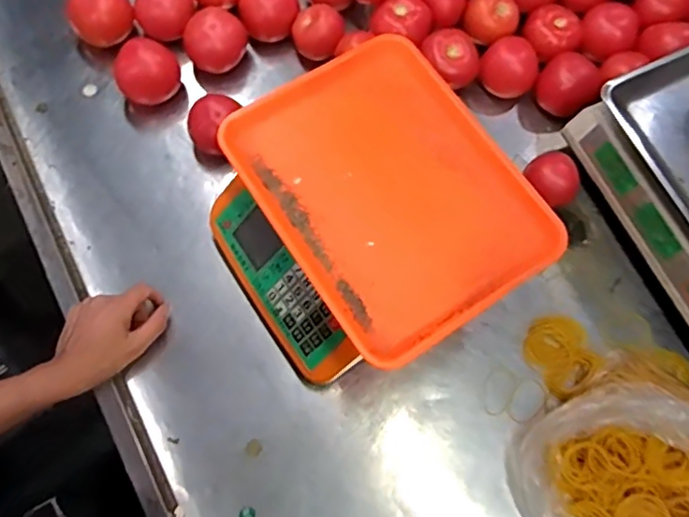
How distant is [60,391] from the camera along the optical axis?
0.543 m

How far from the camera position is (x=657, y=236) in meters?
0.639

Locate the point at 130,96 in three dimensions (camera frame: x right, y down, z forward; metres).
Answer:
(-0.257, -0.195, 0.703)

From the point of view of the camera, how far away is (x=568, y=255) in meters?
0.697

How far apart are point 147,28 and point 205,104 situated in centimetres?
15.1

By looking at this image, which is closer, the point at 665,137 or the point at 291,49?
the point at 665,137

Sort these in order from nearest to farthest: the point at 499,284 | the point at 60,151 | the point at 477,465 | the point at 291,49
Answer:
the point at 499,284
the point at 477,465
the point at 60,151
the point at 291,49

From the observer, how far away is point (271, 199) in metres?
0.570

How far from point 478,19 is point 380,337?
449 millimetres

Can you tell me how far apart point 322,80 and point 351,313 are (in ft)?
0.825

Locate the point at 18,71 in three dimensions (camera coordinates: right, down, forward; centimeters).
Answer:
(-41.0, -23.5, 73.6)

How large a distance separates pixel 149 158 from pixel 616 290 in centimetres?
57.8

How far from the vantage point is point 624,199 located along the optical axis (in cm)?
65.5

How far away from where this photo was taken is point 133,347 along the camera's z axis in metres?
0.589

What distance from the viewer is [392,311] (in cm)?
54.1

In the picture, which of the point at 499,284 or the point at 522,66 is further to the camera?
the point at 522,66

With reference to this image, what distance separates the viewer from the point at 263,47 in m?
0.763

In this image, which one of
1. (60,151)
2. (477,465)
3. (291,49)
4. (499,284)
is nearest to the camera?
(499,284)

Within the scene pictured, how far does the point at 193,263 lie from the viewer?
0.670 metres

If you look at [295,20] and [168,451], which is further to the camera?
[295,20]

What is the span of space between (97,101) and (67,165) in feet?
0.311

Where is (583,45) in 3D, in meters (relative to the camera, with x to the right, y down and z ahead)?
(0.316, -0.281, 0.772)

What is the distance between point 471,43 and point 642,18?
243mm
